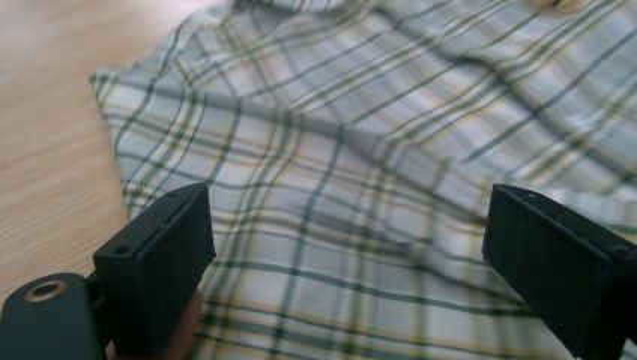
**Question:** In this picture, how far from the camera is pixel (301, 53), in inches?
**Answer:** roughly 7.0in

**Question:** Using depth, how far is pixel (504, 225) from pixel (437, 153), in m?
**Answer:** roughly 0.059m

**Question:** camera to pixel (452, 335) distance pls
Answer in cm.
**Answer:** roughly 10.1cm

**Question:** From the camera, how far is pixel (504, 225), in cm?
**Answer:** roughly 8.2cm

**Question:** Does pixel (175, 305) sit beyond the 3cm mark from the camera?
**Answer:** yes

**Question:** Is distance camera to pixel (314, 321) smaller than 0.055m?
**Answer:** no

